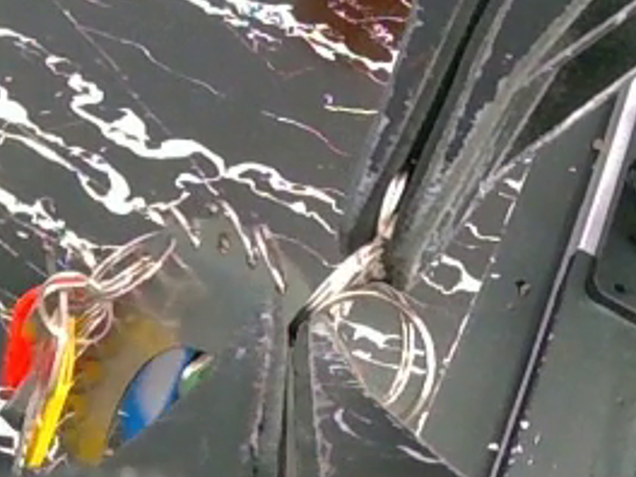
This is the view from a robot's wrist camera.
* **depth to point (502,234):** 20.4 in
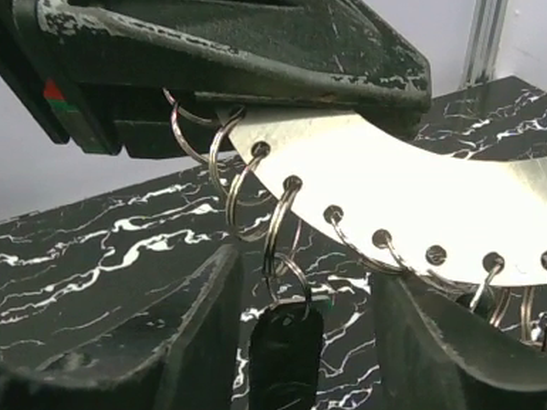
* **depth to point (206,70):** 4.5 in
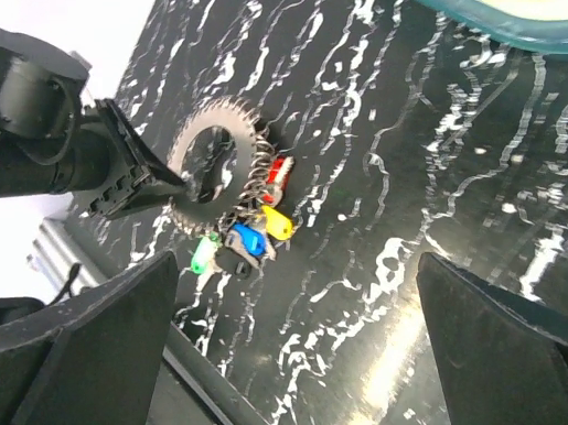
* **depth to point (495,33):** 9.5 in
